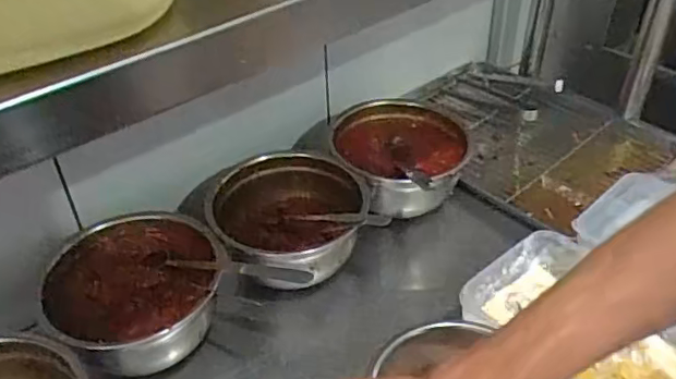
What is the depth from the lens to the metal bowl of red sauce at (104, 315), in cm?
70.4
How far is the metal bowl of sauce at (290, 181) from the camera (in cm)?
79.2
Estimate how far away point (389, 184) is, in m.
0.840
